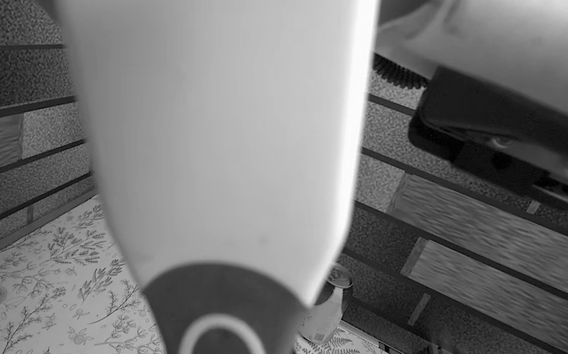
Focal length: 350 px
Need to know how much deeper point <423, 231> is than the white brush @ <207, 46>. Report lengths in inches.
The gap is 24 inches.
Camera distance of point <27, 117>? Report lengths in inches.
20 inches, roughly.
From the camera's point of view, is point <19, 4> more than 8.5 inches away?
Yes
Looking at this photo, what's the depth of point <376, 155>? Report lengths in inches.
About 25 inches from the camera.
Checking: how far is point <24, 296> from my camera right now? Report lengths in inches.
It's roughly 18 inches from the lens.
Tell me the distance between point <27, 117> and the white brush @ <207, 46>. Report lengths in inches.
Straight line: 25 inches.
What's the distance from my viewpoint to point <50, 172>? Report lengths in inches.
24 inches.
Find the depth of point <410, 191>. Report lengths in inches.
Maybe 25 inches.
